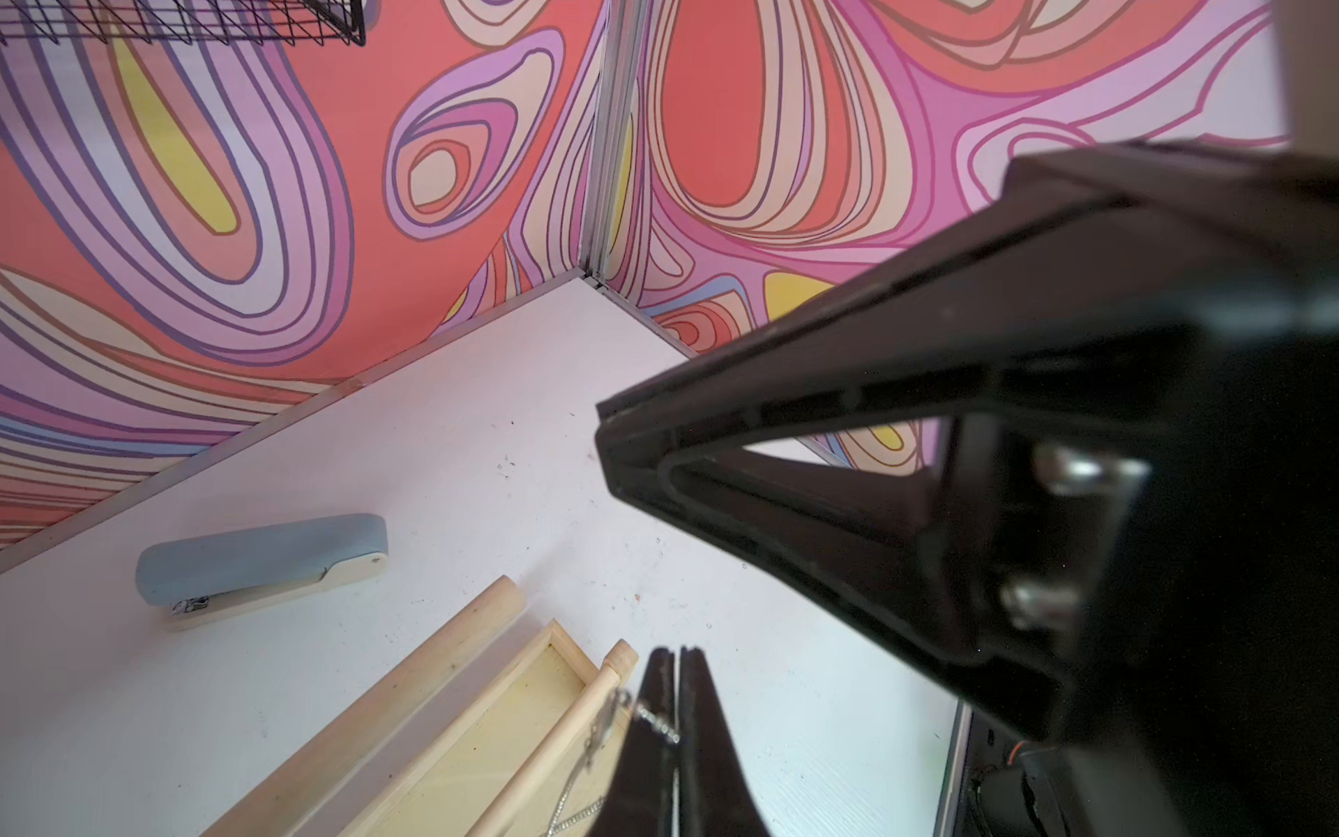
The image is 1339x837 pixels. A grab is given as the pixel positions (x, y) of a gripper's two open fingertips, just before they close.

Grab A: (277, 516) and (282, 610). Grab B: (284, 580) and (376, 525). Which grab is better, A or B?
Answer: A

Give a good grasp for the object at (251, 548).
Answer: [[267, 610], [274, 520]]

